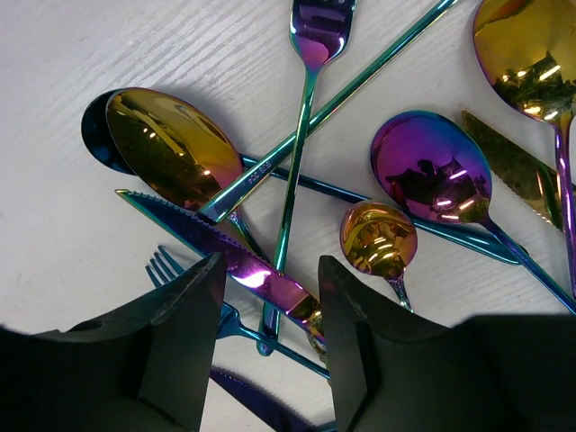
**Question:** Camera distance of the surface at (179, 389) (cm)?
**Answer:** 8.8 cm

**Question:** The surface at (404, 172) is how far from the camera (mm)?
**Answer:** 150 mm

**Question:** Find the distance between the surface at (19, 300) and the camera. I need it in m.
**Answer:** 0.202 m

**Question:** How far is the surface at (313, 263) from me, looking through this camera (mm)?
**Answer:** 181 mm

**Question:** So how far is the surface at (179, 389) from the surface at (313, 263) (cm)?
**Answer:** 10.4 cm

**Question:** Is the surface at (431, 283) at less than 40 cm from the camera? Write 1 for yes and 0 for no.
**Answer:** 1

